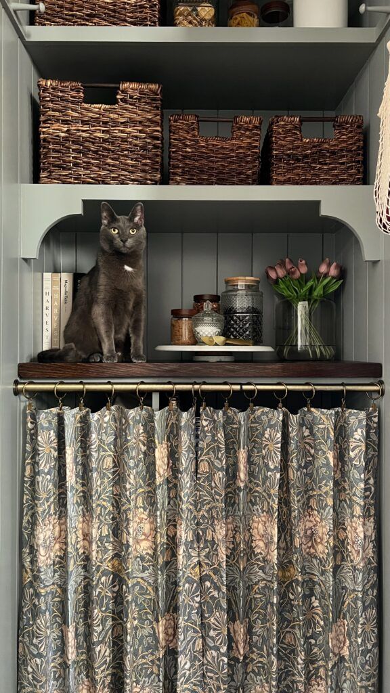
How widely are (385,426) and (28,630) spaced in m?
1.00

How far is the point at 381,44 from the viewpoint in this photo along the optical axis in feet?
4.51

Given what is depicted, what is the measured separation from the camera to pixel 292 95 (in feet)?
5.58

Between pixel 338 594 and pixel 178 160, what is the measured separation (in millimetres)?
1193

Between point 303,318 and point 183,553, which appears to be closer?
point 183,553

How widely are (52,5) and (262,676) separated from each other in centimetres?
177

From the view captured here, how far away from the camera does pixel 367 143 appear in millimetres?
1534

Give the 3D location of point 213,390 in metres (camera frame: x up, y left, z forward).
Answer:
(-0.11, -0.05, 1.38)

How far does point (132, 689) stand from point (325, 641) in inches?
18.9

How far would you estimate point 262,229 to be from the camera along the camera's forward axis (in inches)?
70.3

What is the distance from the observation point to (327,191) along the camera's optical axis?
144 centimetres

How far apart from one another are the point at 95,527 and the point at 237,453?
1.28 ft

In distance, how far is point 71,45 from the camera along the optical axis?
1.42 meters

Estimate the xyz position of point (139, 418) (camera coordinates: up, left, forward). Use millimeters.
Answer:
(-177, 135, 1364)

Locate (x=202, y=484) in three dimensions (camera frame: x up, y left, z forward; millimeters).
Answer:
(-342, -18, 1373)

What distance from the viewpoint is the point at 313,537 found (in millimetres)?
1386

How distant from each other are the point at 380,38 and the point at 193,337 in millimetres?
897

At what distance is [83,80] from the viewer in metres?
1.64

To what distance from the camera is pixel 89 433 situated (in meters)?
1.36
